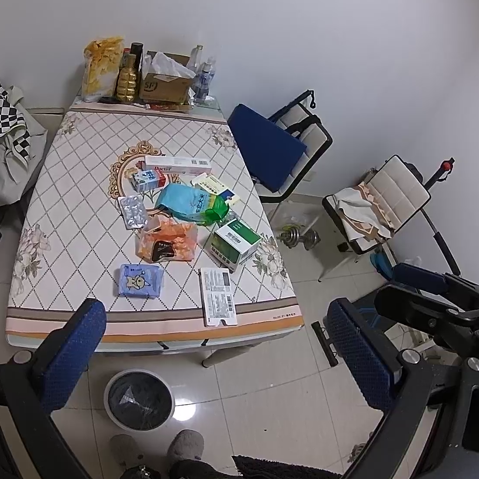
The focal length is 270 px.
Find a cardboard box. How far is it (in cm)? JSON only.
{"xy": [234, 241], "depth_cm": 59.5}
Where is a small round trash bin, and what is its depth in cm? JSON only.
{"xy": [138, 398], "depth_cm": 89.0}
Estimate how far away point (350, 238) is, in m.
1.388
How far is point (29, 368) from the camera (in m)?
0.061
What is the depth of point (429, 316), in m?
0.099
